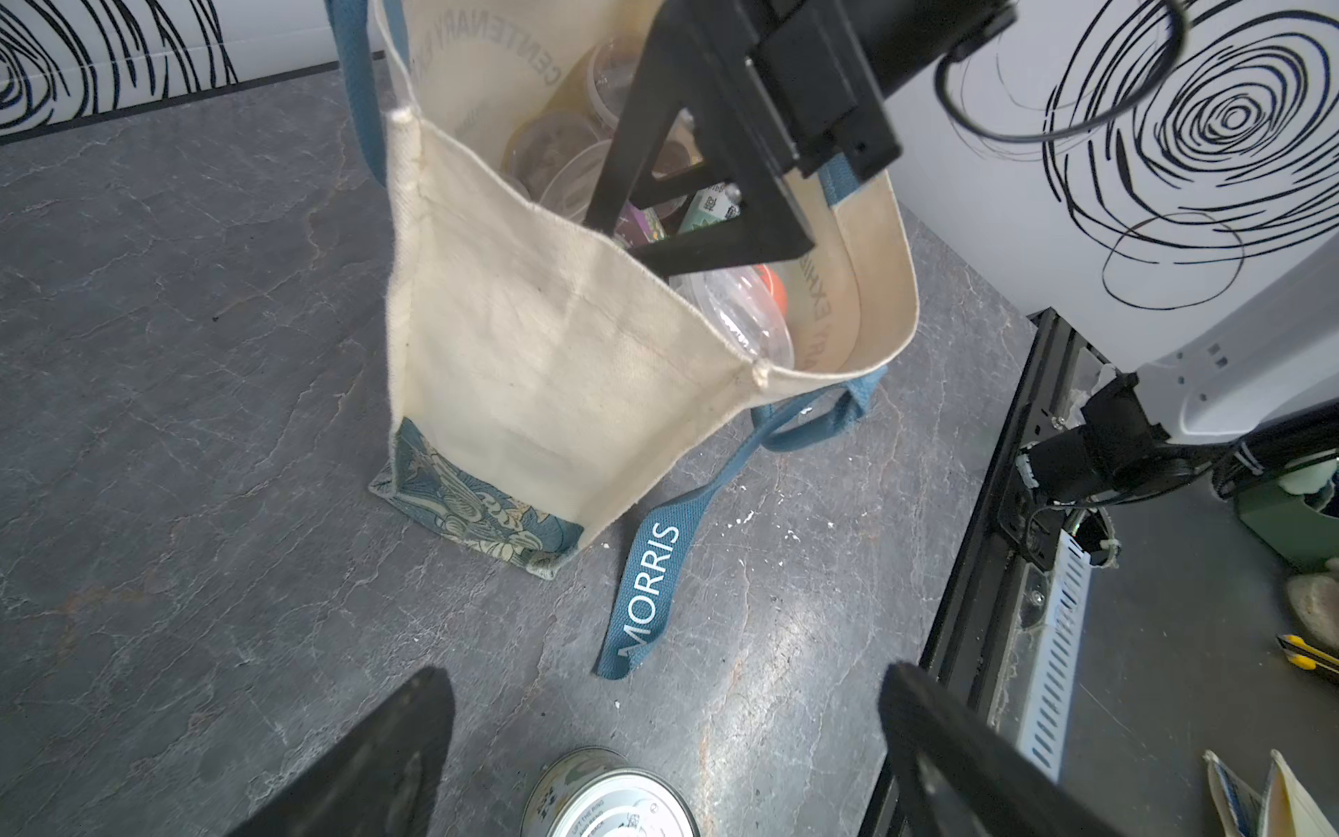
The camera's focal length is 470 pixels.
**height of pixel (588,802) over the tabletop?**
0.08 m

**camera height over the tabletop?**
0.33 m

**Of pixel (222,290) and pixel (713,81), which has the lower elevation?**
pixel (222,290)

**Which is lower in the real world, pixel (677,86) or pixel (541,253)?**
pixel (541,253)

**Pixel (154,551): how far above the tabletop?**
0.00 m

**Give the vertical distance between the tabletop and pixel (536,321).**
0.20 m

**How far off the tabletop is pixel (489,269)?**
0.21 m

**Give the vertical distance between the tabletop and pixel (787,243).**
0.24 m

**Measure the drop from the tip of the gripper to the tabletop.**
0.23 m

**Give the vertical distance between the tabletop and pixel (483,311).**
0.19 m

